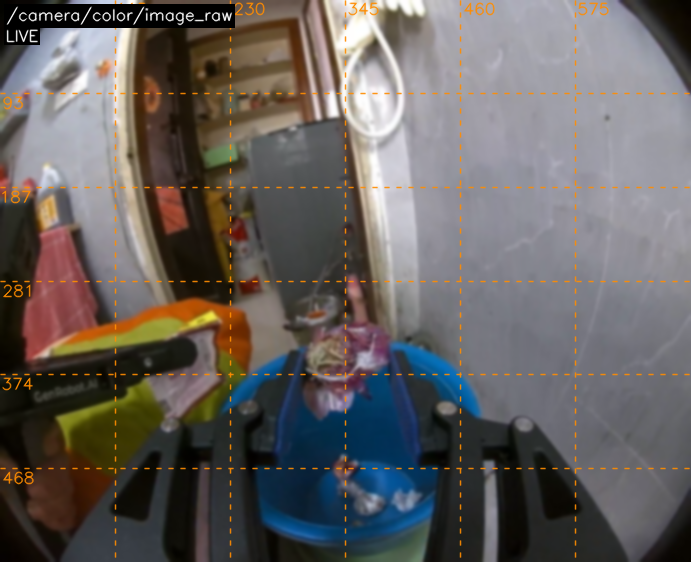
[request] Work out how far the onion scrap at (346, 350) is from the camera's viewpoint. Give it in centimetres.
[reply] 11.7
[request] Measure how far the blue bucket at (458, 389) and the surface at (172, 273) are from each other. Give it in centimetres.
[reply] 88.6
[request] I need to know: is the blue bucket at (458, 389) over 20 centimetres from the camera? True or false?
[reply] true
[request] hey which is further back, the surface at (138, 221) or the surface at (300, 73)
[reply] surface at (300, 73)
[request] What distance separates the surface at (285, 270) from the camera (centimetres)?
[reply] 114.3
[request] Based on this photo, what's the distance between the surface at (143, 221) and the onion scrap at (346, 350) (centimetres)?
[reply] 81.0
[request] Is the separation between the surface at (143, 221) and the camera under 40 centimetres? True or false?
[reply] false
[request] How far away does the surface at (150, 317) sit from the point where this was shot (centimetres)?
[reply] 29.4
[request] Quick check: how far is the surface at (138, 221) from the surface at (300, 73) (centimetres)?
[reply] 167.2
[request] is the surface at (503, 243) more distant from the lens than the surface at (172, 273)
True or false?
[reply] false
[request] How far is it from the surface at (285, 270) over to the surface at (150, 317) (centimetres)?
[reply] 85.6
